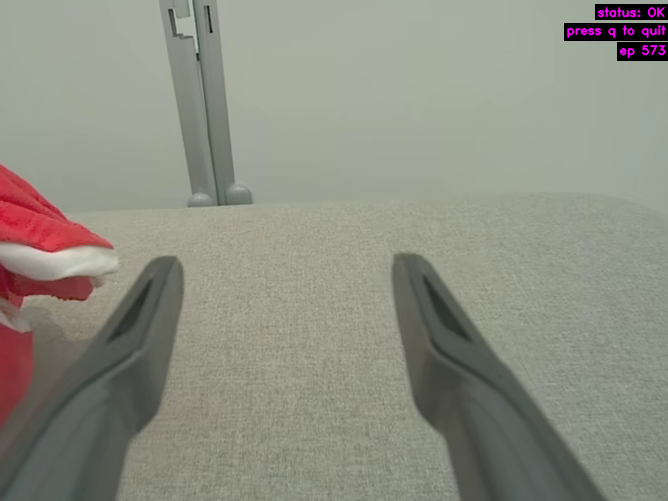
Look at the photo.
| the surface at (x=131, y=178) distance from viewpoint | 74 cm |
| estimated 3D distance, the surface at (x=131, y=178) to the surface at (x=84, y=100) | 13 cm |
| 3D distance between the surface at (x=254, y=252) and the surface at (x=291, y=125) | 40 cm |
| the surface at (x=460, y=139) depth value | 78 cm |
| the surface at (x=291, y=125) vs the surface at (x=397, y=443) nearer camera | the surface at (x=397, y=443) |
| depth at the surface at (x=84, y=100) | 68 cm |
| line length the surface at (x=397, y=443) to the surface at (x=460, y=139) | 61 cm |
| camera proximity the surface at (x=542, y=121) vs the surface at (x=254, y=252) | the surface at (x=254, y=252) |
